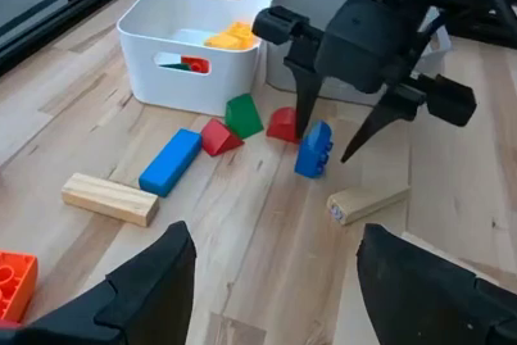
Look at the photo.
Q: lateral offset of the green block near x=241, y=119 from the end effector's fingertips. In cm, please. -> Looks like 0.6 cm left.
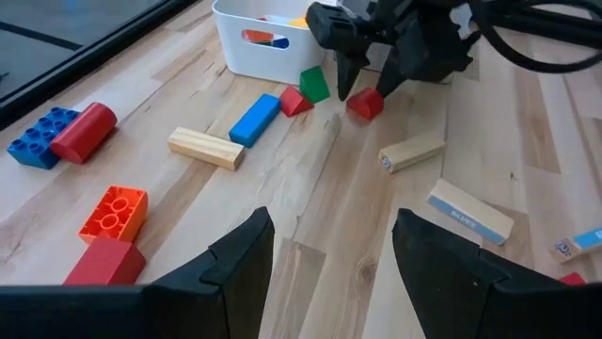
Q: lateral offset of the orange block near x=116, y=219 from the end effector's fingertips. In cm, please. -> Looks like 16.4 cm left.
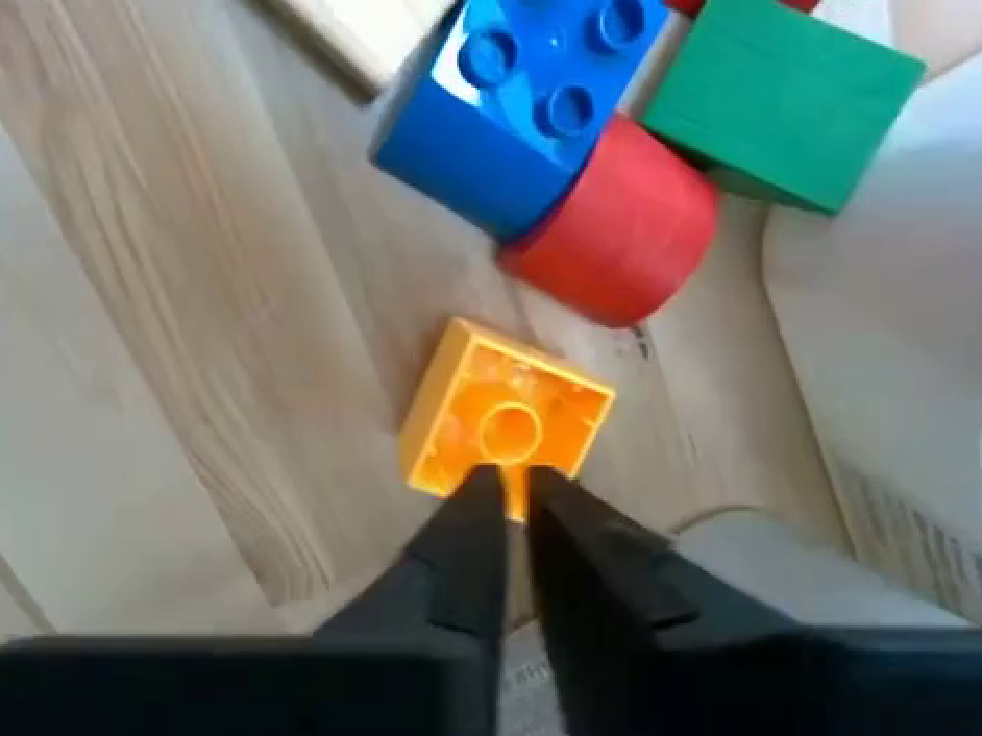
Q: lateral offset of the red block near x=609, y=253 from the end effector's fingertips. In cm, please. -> Looks like 1.9 cm right.
